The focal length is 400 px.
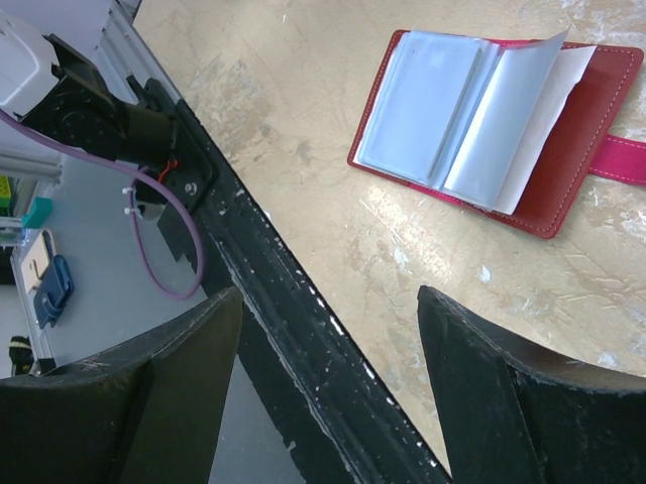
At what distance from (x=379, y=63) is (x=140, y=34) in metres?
0.409

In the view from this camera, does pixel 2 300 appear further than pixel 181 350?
Yes

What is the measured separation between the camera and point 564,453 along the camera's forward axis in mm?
59

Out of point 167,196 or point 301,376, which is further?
point 167,196

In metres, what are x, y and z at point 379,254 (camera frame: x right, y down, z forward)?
(0.036, 0.005, 0.295)

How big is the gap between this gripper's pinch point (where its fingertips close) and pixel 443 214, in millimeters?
145

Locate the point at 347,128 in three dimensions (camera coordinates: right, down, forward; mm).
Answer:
(13, -96, 317)

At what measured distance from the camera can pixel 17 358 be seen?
2198mm

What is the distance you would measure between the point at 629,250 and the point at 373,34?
0.752ft

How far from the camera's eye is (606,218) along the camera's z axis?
21.0 cm

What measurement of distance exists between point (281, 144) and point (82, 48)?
0.462m

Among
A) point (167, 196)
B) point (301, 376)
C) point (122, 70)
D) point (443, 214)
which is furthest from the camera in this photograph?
point (122, 70)

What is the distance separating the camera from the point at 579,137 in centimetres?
20.9

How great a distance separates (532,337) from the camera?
0.230 metres

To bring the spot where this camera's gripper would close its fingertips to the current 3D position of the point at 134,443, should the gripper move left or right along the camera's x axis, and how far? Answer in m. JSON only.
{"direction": "left", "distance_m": 0.034}

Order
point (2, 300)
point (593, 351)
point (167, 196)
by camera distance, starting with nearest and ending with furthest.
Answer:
point (593, 351) → point (167, 196) → point (2, 300)

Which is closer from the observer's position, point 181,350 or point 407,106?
point 181,350

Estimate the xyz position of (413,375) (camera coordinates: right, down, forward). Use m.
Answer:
(0.057, 0.089, 0.275)

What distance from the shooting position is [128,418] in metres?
0.068

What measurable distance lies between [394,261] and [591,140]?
0.139m

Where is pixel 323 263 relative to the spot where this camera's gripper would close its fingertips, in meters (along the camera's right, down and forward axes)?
(-0.005, -0.005, 0.178)

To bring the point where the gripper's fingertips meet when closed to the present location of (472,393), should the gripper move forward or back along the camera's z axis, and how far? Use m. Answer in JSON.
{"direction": "back", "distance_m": 0.058}

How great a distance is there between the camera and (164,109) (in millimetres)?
470

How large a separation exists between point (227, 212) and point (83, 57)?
0.196 meters

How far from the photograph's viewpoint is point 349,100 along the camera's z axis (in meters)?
0.317

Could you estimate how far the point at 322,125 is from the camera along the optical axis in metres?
0.333

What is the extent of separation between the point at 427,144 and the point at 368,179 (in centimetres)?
5.7
